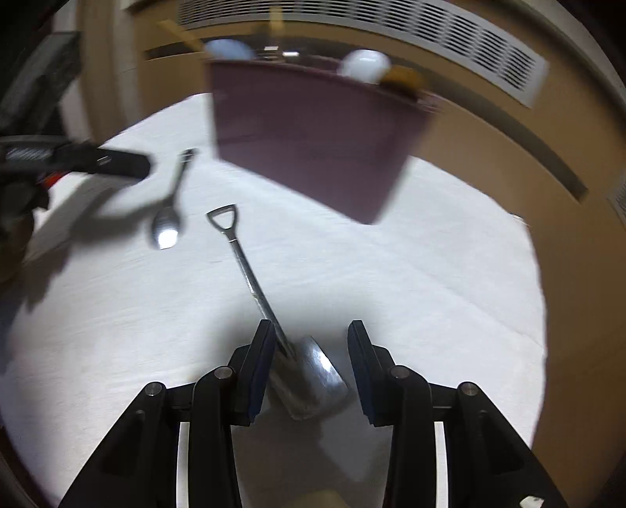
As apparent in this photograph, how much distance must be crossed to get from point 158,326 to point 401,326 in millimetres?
135

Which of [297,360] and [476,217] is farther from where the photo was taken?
[476,217]

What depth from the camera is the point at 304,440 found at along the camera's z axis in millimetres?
88

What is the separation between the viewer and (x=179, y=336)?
10.6 cm

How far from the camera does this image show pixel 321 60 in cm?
15.8

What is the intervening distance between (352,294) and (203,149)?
0.647 ft

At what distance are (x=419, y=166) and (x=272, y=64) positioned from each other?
0.20 metres

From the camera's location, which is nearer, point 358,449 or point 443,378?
point 358,449

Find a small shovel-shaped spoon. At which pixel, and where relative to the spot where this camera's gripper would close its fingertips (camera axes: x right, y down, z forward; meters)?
[308, 375], offset (-0.002, 0.017, -0.022)

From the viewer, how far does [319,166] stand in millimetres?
167

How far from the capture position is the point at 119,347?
0.09m

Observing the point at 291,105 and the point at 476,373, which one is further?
the point at 291,105

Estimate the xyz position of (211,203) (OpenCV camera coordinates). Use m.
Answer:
(-0.073, -0.045, 0.162)

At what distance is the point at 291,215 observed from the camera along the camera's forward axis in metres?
0.17

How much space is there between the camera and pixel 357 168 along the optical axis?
0.503 ft

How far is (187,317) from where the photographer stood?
113mm

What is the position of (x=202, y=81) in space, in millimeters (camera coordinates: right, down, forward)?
(-207, -349, 324)

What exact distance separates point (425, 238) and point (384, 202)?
0.04 meters
